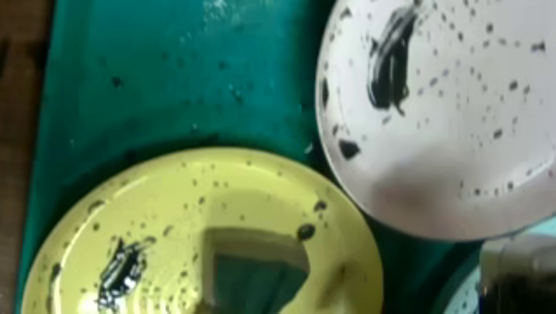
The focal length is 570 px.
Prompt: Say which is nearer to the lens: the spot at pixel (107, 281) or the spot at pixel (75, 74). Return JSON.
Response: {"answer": "spot at pixel (75, 74)"}

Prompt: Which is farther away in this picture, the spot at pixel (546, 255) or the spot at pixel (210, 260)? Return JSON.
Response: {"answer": "spot at pixel (210, 260)"}

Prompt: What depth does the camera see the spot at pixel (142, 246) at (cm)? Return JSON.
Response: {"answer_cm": 28.5}

